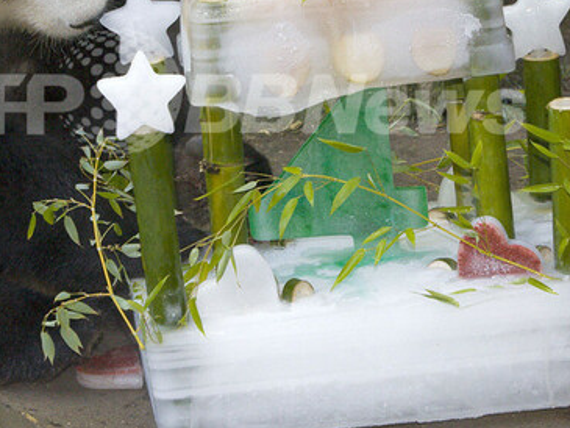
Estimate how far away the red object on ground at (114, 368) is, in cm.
331.1
